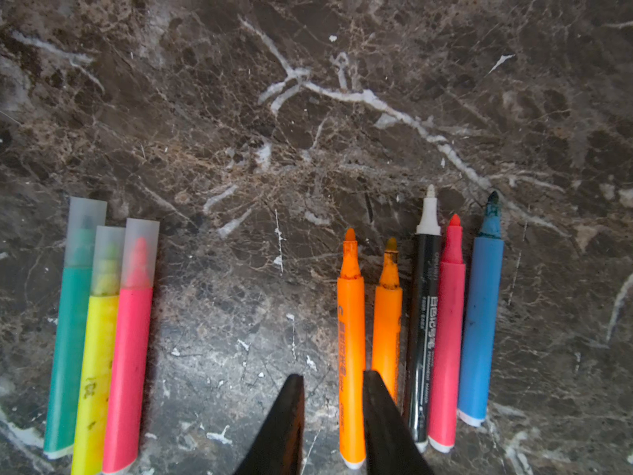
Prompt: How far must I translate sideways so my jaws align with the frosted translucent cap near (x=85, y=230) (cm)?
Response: 13.8 cm left

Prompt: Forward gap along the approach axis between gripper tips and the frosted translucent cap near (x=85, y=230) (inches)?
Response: 2.7 in

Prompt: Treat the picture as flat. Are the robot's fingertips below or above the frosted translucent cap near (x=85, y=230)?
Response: below

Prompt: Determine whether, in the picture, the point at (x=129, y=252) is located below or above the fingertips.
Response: above

